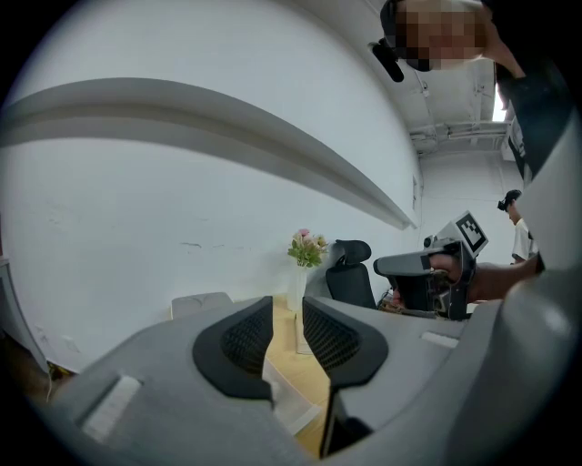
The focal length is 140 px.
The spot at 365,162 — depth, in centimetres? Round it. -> Approximately 77 cm.
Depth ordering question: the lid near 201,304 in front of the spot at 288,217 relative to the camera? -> Yes.
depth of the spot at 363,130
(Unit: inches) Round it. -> That's 30 in.
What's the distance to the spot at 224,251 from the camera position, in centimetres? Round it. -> 53 cm, roughly.
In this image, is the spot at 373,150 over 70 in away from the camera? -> No.
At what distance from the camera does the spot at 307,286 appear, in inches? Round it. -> 33 in from the camera.
